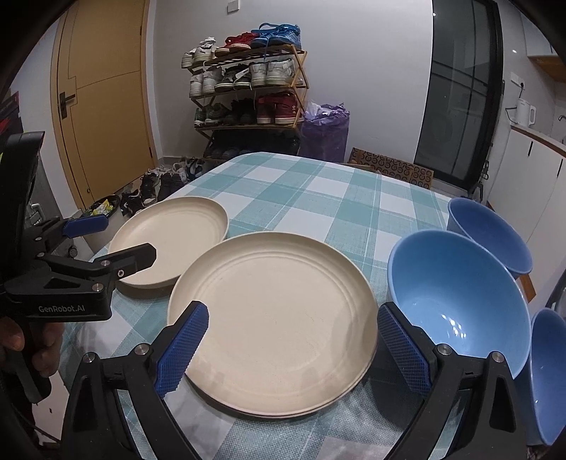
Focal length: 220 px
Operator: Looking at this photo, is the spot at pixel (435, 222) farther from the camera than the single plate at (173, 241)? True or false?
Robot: True
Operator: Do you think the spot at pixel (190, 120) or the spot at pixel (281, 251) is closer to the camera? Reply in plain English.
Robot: For the spot at pixel (190, 120) versus the spot at pixel (281, 251), closer to the camera is the spot at pixel (281, 251).
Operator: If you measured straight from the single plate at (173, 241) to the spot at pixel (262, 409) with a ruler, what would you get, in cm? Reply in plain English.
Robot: The segment joining the single plate at (173, 241) and the spot at pixel (262, 409) has a length of 26.1 centimeters.
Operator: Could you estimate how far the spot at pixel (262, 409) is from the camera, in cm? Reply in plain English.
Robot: The spot at pixel (262, 409) has a depth from the camera of 12.5 centimeters.
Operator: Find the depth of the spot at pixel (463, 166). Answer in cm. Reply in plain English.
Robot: Measured from the camera, the spot at pixel (463, 166) is 138.7 centimeters away.
